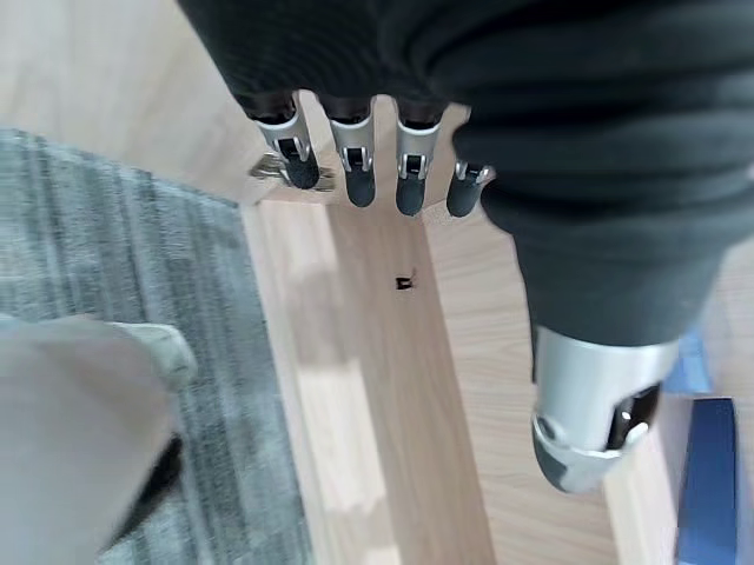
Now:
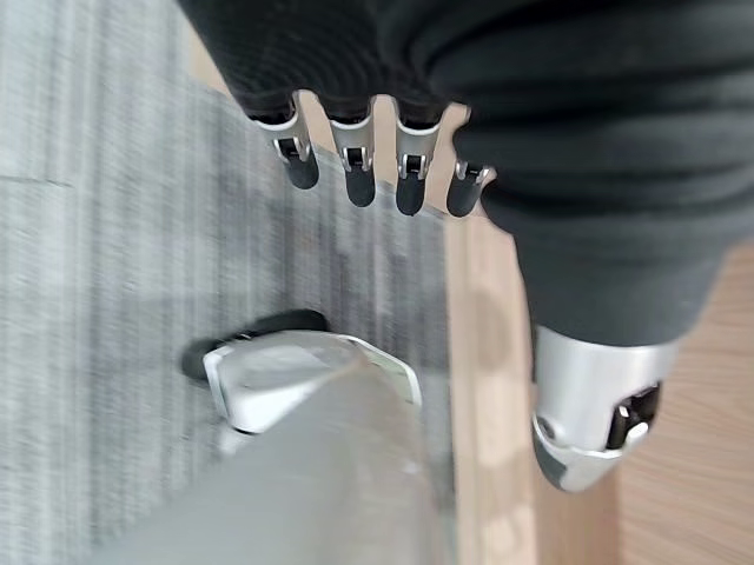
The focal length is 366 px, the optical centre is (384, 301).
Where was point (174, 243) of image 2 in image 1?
out of view
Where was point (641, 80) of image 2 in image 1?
on the gripper
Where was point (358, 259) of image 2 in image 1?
[115, 271]
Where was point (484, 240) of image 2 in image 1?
[285, 227]
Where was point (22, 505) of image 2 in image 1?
out of view
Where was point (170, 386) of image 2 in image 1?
out of view
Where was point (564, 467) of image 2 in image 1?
on the gripper
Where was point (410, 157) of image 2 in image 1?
on the gripper
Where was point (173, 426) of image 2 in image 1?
out of view
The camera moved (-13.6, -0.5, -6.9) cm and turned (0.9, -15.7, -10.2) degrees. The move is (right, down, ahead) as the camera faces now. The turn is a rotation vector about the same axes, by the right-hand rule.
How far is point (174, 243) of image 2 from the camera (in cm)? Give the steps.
Match in image 1: out of view, so can't triangulate
Estimated depth ~ 46.8 cm
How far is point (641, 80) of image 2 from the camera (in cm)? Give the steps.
Match in image 1: it moves with the camera, so can't triangulate
Estimated depth ~ 4.4 cm
